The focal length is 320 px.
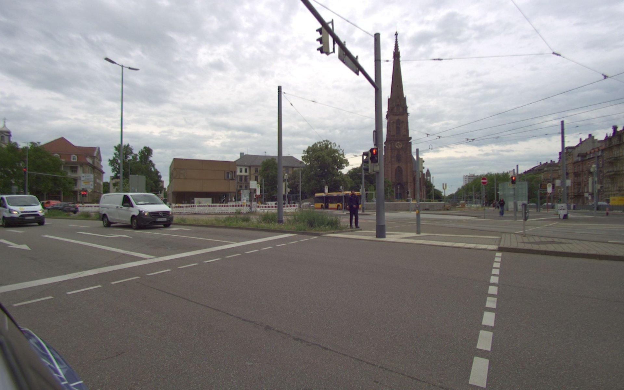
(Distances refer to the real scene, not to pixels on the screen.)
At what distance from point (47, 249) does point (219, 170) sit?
133ft

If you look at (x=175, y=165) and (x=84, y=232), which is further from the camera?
(x=175, y=165)

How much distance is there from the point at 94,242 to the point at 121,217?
6164 millimetres

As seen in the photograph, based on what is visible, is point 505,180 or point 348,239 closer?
point 348,239

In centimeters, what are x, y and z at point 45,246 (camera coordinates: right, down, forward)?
(-851, 166, 1053)

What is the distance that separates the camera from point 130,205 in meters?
16.9

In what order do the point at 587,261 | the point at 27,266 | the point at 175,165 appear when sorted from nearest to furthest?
1. the point at 587,261
2. the point at 27,266
3. the point at 175,165

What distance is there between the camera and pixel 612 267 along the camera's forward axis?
6.12 metres

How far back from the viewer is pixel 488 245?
8.89m

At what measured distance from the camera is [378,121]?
38.1 feet

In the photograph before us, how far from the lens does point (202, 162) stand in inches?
1911

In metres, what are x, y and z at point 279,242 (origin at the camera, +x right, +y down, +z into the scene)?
(-0.88, 1.51, 10.33)

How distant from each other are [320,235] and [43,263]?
8071 millimetres

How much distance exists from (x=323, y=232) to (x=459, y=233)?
5.75 m

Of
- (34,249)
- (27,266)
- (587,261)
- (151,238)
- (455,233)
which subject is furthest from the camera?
(455,233)

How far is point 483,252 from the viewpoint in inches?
313

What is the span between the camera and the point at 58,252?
9.35 meters

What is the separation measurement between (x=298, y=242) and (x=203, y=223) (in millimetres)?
9041

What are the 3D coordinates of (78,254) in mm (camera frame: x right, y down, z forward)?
(-6248, 1605, 8876)

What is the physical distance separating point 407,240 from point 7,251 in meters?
12.2

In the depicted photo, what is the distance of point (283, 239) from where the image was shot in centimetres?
1101

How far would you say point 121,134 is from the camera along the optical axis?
84.8ft
